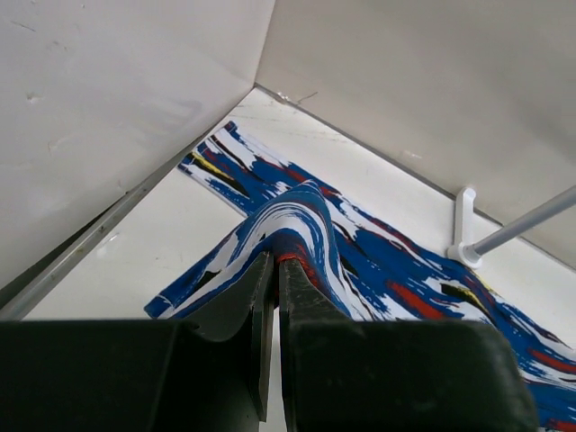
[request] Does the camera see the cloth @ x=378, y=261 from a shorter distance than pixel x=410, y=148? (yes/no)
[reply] yes
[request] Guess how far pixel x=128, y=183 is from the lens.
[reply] approximately 0.500 m
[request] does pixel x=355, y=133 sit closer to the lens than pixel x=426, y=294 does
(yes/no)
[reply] no
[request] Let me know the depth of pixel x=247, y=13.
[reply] approximately 0.540 m
